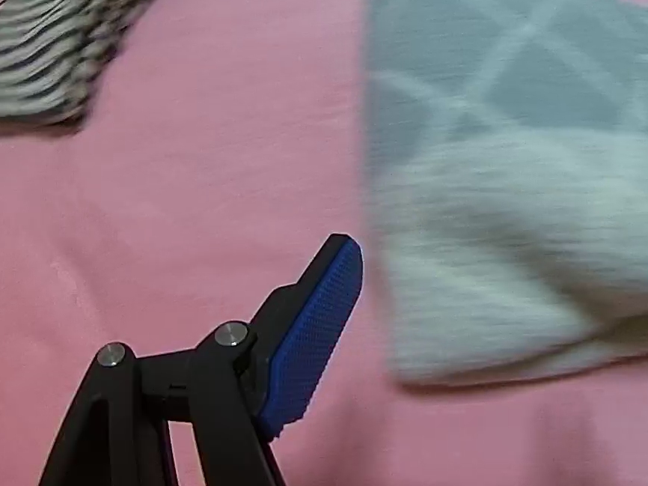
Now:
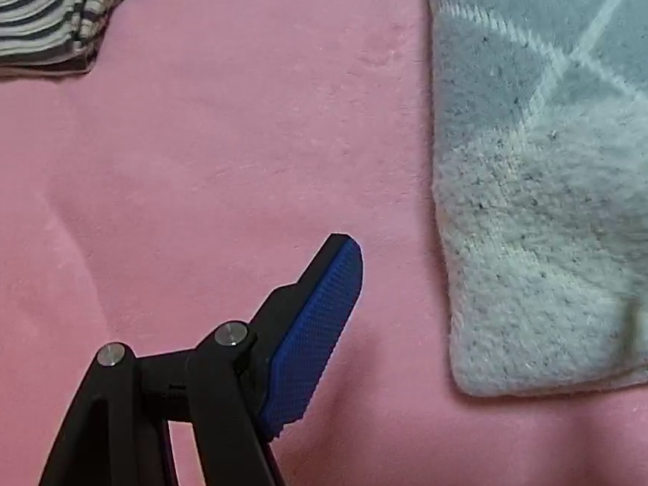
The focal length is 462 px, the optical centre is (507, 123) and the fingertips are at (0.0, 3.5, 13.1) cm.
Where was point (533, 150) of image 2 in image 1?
[430, 180]
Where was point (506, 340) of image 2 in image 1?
[424, 335]
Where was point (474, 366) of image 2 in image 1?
[401, 357]
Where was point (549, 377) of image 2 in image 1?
[462, 359]
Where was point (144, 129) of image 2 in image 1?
[131, 179]
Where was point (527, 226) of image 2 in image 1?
[435, 237]
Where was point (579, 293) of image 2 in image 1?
[479, 289]
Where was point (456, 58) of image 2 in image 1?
[380, 111]
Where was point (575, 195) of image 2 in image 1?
[464, 212]
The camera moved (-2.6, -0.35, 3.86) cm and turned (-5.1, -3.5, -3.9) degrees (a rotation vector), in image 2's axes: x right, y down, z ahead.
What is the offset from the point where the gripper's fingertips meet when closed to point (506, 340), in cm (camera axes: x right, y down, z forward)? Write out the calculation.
Same point in image 1: (424, 335)
Lens distortion: too large to triangulate
Depth by eye ≈ 13.9 cm
Right of the camera ≈ 0.0 cm
Down from the camera ≈ 7.1 cm
From the fingertips = (right, down, depth) - fingertips = (0.0, 7.1, 13.9) - (0.0, 3.5, 13.1) = (0.0, 3.6, 0.8) cm
Between the fingers? no
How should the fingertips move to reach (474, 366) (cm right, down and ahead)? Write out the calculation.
Same point in image 1: (401, 357)
Lens distortion: too large to triangulate
Depth by eye ≈ 14.0 cm
Right of the camera ≈ -1.1 cm
Down from the camera ≈ 8.2 cm
From the fingertips = (right, down, depth) - fingertips = (-1.1, 8.2, 14.0) - (0.0, 3.5, 13.1) = (-1.1, 4.7, 0.9) cm
Between the fingers? no
